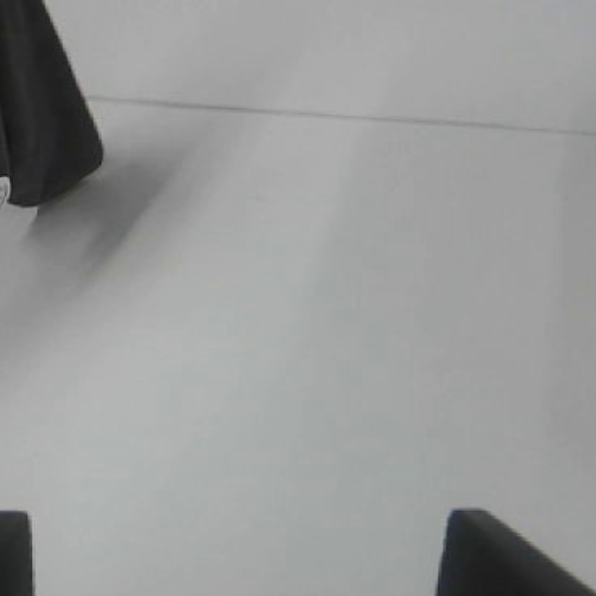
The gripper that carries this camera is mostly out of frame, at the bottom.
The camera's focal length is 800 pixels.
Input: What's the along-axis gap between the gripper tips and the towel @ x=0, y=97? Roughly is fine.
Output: 43 centimetres along the approach axis.
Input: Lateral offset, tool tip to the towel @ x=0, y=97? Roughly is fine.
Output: Roughly 13 centimetres left for the towel @ x=0, y=97.
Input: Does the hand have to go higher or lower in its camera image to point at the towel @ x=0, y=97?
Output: It has to go up to point at the towel @ x=0, y=97.
